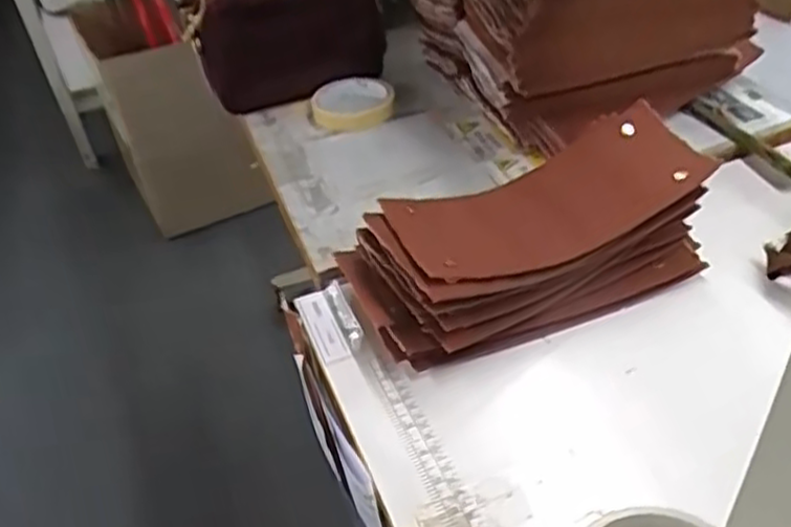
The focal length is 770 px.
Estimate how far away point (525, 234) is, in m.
0.557
